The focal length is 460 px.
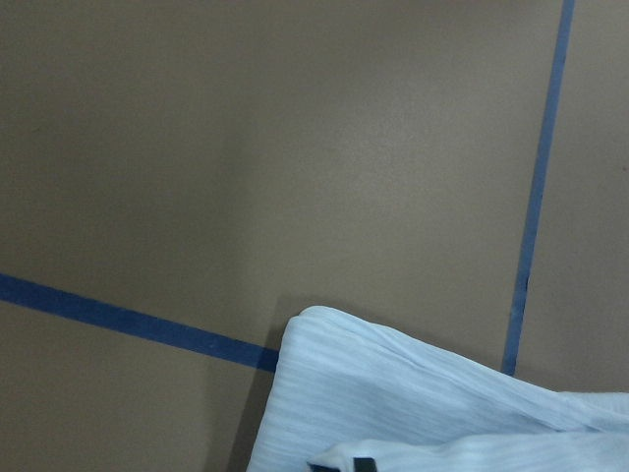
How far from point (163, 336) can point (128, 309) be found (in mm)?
19

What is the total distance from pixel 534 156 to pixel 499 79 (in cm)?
5.3

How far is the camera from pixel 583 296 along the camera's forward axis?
11.13 inches

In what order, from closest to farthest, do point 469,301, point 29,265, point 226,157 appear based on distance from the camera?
point 29,265
point 226,157
point 469,301

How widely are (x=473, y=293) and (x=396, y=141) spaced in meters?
0.094

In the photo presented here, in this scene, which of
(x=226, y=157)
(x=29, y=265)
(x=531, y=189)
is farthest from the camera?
(x=531, y=189)

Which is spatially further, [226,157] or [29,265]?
[226,157]

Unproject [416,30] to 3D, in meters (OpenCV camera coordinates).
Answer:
(0.058, -0.120, 0.264)

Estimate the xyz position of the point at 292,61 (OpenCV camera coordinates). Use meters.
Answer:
(-0.012, -0.090, 0.233)

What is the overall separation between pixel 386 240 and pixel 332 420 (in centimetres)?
9.2

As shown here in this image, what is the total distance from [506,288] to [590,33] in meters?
0.197

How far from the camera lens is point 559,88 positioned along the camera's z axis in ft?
0.981

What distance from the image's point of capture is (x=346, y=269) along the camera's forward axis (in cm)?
22.8

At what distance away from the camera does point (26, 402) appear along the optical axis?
17.5 centimetres

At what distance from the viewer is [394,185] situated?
24.5cm

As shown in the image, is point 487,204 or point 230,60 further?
point 487,204

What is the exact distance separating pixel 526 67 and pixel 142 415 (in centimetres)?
29.3

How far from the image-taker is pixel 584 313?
0.281m

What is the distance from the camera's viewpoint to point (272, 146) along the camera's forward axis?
224mm

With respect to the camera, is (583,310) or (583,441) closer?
(583,441)

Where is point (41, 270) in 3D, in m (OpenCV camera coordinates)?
(-0.109, 0.013, 0.182)

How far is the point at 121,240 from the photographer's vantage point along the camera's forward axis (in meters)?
0.194

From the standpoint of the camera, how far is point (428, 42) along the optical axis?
10.47 inches
